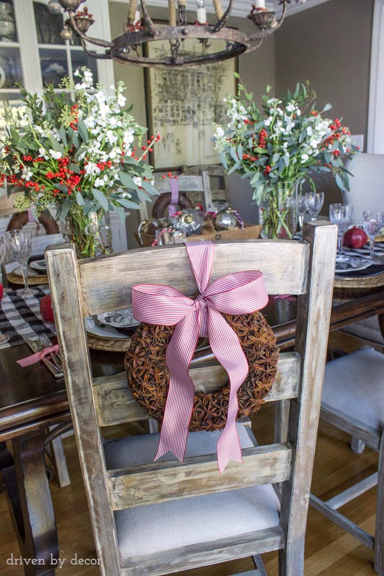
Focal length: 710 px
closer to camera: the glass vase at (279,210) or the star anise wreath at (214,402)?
The star anise wreath
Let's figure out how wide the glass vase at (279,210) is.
0.12m
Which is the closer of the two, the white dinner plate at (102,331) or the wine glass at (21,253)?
The white dinner plate
